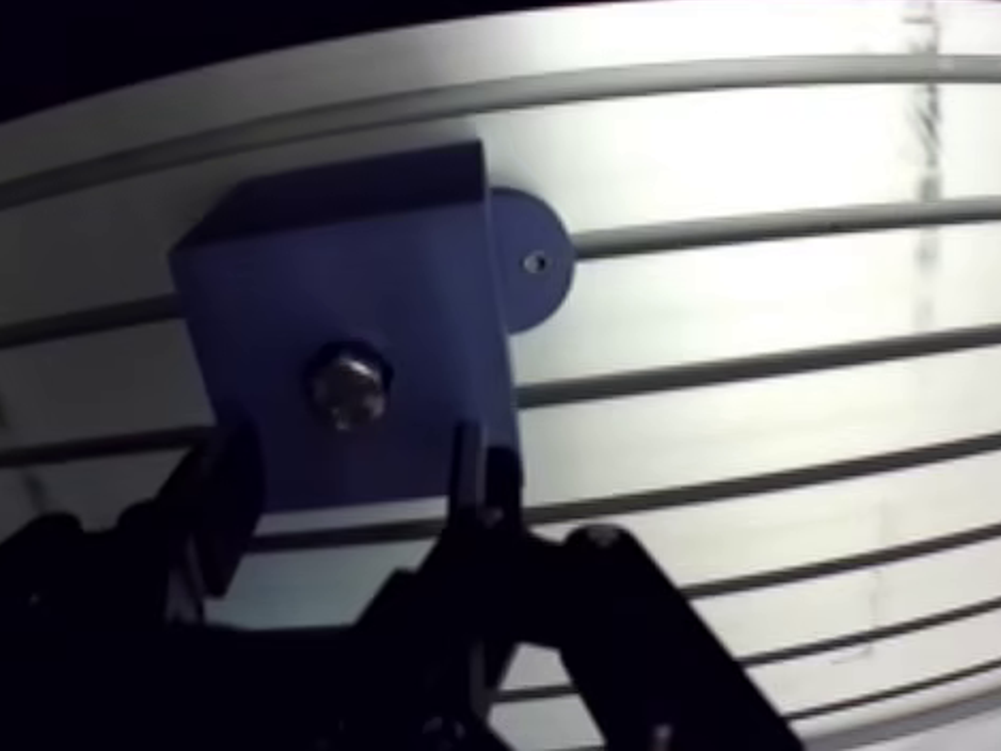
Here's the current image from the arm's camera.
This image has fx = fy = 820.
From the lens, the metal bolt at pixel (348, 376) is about 182 mm away.
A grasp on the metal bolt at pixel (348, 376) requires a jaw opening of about 18 mm.
